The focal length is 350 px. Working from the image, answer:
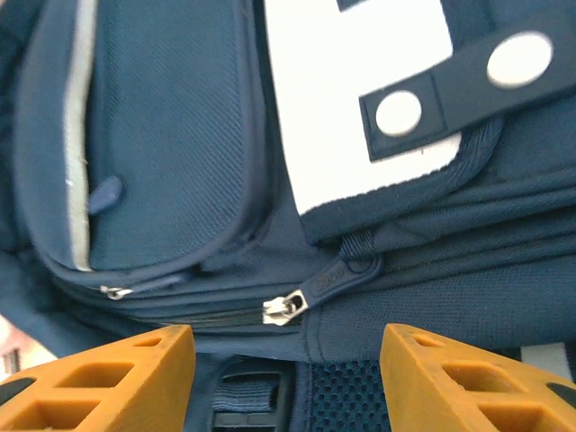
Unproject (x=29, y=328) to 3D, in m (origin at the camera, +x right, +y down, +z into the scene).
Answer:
(-0.131, 0.057, 0.175)

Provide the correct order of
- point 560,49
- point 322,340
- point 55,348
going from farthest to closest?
point 55,348, point 322,340, point 560,49

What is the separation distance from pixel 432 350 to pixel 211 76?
0.125 m

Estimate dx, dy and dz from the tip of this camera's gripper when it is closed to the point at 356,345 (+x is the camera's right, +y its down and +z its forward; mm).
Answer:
(20, 6, 18)

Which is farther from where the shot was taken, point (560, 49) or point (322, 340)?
point (322, 340)

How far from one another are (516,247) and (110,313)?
0.593 ft

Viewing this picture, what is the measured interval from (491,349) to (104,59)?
221 mm

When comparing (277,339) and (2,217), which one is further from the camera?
(2,217)

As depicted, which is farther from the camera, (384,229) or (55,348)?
(55,348)

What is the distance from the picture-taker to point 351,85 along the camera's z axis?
116 mm

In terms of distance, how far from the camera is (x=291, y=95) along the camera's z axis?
0.127 m

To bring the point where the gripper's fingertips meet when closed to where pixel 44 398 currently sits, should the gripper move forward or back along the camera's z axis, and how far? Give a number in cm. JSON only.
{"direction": "back", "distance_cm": 3.4}

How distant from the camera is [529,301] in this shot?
3.57 inches

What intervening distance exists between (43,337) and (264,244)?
0.128 meters

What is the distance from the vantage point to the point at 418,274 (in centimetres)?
10.6

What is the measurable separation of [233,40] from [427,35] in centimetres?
7.3

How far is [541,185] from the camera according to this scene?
86mm

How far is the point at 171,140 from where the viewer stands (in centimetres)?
15.1

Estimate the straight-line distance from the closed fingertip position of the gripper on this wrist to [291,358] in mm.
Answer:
34

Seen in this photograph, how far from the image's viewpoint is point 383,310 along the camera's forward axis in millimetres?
110

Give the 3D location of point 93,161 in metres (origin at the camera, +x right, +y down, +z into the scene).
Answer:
(-0.103, -0.028, 0.184)

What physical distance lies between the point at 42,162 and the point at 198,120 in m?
0.112

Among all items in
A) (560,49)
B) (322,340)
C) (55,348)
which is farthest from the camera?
(55,348)

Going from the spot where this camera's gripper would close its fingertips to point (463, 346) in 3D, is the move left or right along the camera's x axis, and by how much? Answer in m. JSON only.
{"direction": "right", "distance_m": 0.038}

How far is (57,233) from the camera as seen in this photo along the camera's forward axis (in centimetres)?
17.8

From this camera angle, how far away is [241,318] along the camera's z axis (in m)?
0.138

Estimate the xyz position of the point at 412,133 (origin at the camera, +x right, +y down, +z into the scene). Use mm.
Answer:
(36, -24, 103)
